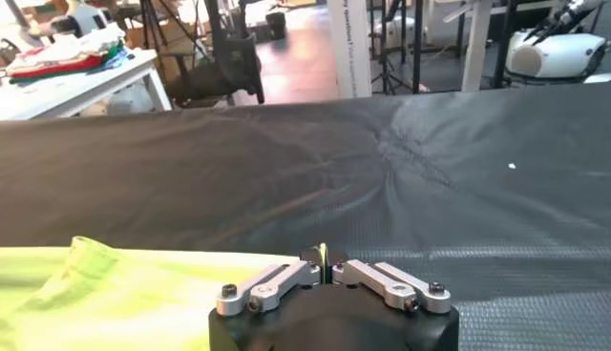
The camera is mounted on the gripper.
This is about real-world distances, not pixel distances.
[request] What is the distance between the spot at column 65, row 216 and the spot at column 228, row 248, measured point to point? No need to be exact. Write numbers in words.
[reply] two hundred five millimetres
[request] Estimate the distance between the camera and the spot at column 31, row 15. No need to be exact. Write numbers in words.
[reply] three thousand one hundred fifty-seven millimetres
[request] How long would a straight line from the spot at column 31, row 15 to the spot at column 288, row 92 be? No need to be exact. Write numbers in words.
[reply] two thousand seven hundred ninety-five millimetres
